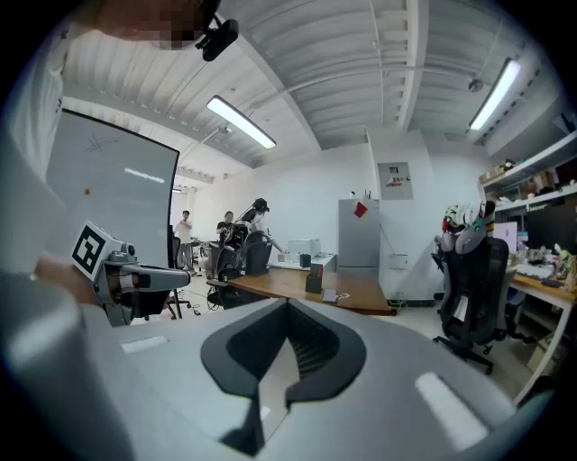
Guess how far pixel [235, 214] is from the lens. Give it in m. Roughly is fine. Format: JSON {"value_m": 3.26}
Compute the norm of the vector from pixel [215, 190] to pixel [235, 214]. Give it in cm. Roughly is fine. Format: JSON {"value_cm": 132}
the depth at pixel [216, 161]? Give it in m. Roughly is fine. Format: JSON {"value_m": 2.86}
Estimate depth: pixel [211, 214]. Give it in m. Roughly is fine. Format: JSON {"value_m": 3.72}
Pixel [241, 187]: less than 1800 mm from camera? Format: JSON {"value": false}
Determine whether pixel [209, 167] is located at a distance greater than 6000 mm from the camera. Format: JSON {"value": false}
